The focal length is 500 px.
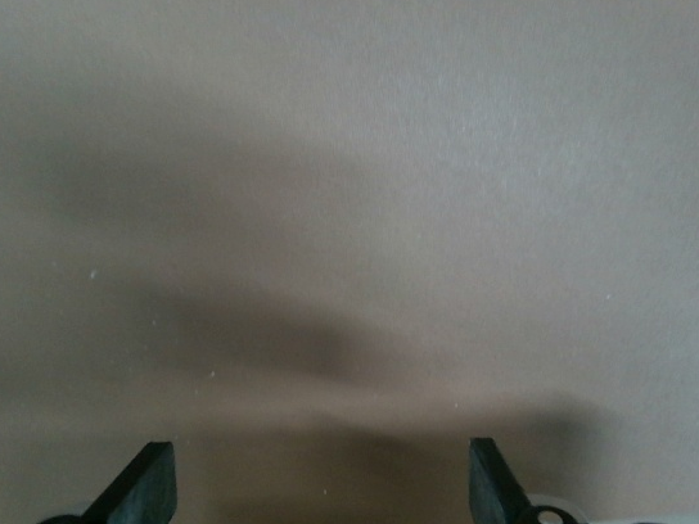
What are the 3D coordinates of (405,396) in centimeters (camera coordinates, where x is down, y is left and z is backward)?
(5.9, -2.5, -22.0)

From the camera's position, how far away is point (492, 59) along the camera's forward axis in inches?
7.39

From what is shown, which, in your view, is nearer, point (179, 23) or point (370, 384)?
point (179, 23)

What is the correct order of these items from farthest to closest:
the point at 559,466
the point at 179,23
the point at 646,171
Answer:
the point at 559,466 > the point at 646,171 > the point at 179,23

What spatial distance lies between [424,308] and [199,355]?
0.318ft

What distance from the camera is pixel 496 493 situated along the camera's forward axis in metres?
0.117

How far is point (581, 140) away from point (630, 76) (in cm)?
3.0

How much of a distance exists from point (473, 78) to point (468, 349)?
11.2 cm

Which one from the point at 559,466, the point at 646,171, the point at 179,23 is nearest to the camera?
the point at 179,23

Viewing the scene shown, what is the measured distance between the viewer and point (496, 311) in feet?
0.696

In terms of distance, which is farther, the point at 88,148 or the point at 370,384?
the point at 370,384

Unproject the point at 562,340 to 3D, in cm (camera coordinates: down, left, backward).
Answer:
(3.5, -9.4, -21.7)

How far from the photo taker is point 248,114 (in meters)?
0.189

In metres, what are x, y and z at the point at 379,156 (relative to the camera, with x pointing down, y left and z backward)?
(-0.041, -0.012, -0.194)

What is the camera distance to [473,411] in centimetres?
22.4

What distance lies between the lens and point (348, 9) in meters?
0.181

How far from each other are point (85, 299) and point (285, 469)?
114 mm

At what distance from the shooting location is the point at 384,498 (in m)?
0.233

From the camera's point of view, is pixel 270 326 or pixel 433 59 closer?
pixel 433 59

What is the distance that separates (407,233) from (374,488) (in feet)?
0.400

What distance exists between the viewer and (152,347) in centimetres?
20.9

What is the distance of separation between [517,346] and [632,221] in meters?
0.071

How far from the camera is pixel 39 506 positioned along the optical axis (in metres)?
0.226
